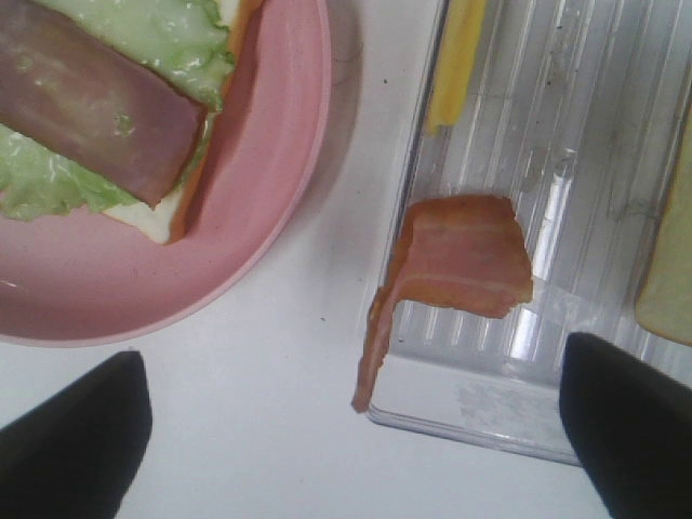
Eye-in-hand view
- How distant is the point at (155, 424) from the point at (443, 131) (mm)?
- 180 mm
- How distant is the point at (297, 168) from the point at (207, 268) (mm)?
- 57 mm
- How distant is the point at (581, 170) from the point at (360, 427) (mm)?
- 145 mm
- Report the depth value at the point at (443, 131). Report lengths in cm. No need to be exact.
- 22 cm
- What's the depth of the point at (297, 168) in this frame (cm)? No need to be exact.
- 20 cm
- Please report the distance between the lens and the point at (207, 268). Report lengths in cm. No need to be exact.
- 22 cm
